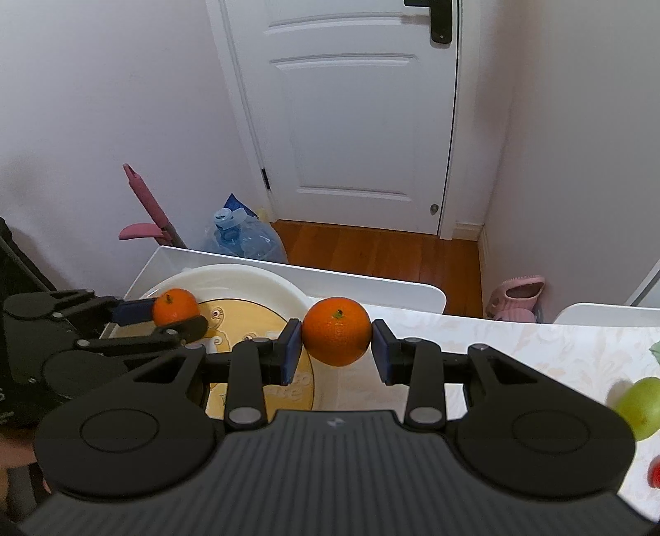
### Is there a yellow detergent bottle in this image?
No.

